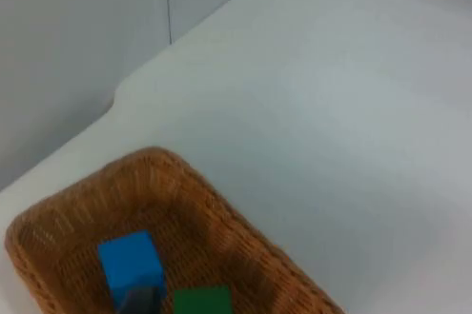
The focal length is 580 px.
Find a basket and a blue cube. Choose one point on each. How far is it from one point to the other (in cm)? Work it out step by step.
Basket: at (148, 155), depth ≈ 61.5 cm
Blue cube: at (130, 264), depth ≈ 53.0 cm
Difference in the image plane ≈ 10.1 cm
Depth difference = 61.5 - 53.0 = 8.5 cm
Straight-line distance = √(difference in the image plane² + depth difference²) = √(10.1² + 8.5²) = 13.2 cm
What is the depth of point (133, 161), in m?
0.61
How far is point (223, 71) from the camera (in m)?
0.80
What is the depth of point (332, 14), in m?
0.87
